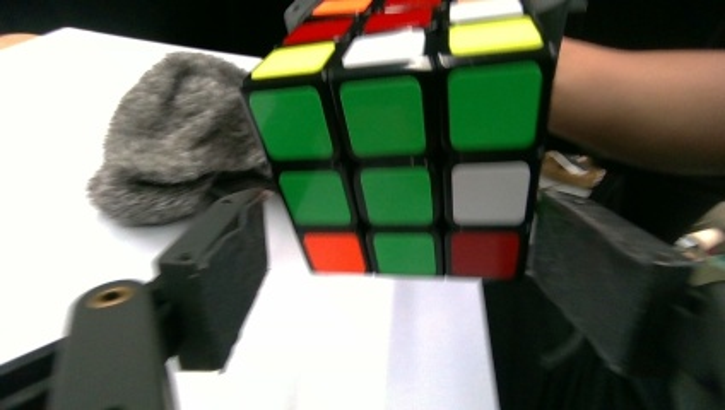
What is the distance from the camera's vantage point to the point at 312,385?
17.0cm

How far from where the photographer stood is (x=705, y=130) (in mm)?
243

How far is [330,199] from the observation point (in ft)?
0.269

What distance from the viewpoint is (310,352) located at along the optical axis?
182 millimetres

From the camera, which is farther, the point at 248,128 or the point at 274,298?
the point at 248,128

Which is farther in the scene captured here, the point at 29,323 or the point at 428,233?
the point at 29,323

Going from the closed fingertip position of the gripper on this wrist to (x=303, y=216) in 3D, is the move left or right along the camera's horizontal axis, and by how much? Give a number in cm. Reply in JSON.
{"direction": "left", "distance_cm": 2.4}

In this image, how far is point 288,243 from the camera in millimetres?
236

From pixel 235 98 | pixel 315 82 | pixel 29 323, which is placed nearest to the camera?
pixel 315 82

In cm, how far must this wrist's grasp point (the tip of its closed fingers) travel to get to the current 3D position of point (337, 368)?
10.0

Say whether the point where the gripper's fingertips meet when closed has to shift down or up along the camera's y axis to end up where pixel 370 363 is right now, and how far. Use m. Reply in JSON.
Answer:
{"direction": "down", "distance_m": 0.071}

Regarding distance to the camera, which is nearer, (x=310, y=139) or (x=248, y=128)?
(x=310, y=139)

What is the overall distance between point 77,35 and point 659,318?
1.995 feet

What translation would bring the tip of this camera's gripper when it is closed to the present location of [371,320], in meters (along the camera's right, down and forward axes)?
(-0.005, 0.056, 0.087)

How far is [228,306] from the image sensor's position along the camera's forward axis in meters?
0.077

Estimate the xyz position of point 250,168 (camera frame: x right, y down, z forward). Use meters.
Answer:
(-0.072, -0.024, 0.242)

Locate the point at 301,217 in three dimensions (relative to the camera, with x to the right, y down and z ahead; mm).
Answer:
(-14, 3, 87)

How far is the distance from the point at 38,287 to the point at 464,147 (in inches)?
9.14

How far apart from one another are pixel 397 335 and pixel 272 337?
0.064 metres

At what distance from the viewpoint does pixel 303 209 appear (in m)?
0.085

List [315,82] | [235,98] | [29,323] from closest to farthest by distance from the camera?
[315,82], [29,323], [235,98]

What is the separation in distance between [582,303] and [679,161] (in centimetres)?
26.4

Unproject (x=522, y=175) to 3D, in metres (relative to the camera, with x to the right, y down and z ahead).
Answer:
(0.030, -0.005, 0.069)

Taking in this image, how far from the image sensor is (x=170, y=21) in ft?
3.307

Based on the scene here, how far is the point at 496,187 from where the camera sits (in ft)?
0.235

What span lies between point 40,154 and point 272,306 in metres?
0.226

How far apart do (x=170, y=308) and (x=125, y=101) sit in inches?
8.51
